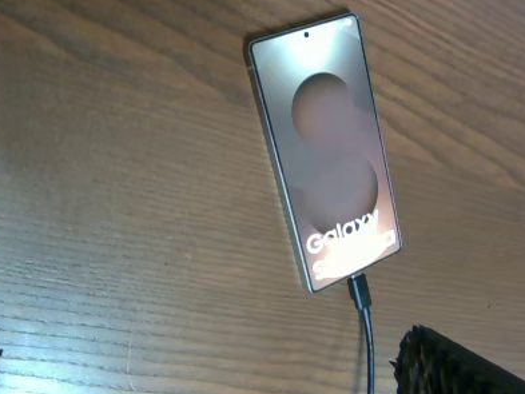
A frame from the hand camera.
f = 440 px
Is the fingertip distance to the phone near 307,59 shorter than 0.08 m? No
